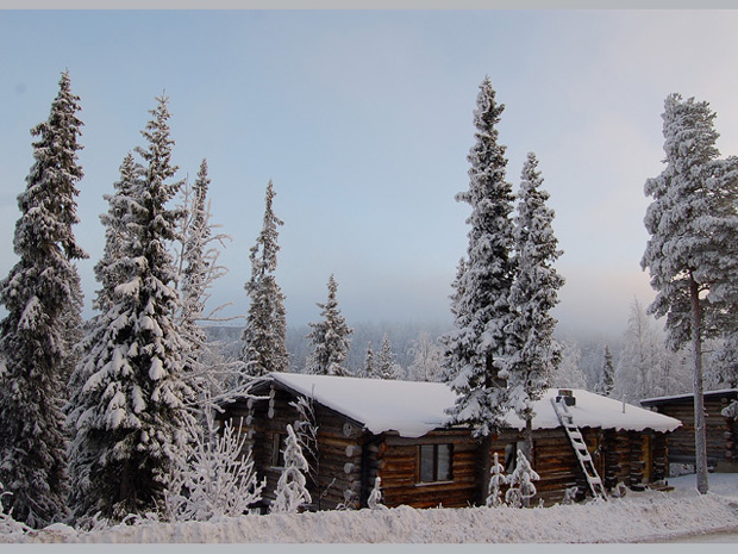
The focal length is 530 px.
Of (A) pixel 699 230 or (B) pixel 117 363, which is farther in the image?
(A) pixel 699 230

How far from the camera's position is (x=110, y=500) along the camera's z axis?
14.3 m

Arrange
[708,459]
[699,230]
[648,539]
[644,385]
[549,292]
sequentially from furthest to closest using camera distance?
[644,385] → [708,459] → [699,230] → [549,292] → [648,539]

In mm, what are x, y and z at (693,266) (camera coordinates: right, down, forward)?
(12974, -427, 21162)

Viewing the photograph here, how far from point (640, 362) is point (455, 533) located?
5180 cm

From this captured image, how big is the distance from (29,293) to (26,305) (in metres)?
0.51

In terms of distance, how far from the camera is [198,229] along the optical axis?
16834 mm

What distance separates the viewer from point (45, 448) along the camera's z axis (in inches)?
760

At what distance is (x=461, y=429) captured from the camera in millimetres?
18057

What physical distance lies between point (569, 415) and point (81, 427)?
701 inches

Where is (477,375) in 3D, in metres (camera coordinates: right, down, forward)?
(3.49, 3.17, 16.99)

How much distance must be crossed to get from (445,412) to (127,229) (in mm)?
11350

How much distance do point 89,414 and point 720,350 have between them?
28072 millimetres

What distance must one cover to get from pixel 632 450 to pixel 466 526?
17637 mm

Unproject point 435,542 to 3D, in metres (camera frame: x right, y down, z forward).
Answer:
(1.23, 4.95, 9.91)

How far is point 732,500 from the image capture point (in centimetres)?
1725

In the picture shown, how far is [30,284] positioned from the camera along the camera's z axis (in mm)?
19083

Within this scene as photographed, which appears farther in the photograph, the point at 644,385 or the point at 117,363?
the point at 644,385

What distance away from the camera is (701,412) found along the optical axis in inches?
805

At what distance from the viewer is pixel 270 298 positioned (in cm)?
3833

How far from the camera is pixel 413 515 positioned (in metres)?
10.6

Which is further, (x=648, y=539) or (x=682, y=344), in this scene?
(x=682, y=344)

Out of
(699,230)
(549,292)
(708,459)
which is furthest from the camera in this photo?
(708,459)
